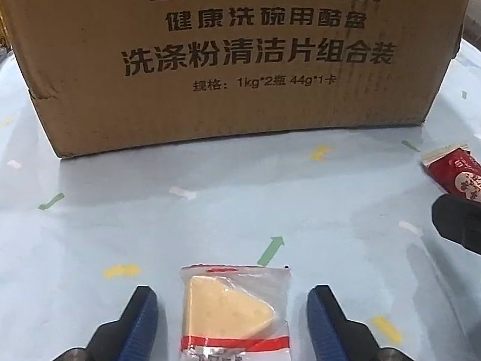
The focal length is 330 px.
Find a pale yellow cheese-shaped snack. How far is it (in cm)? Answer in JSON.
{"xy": [219, 310], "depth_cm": 11.5}
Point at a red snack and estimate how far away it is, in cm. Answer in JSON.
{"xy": [451, 165], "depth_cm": 15.3}
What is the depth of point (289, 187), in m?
0.16
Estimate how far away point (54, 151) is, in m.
0.17
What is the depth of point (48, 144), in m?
0.19
